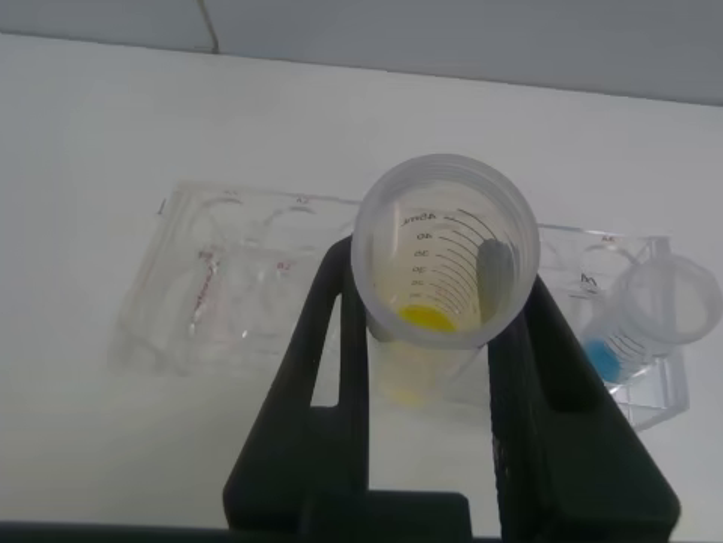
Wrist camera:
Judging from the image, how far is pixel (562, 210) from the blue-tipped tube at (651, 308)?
Approximately 173 millimetres.
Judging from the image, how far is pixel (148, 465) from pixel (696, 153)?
Approximately 405 millimetres.
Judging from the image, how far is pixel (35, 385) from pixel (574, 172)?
Approximately 363 millimetres.
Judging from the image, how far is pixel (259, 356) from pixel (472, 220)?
Approximately 201 millimetres.
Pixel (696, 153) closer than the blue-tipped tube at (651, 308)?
No.
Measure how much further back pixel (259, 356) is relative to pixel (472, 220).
Approximately 173 millimetres.
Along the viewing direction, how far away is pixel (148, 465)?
Approximately 259 millimetres.
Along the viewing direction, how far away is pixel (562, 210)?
Approximately 320 millimetres.
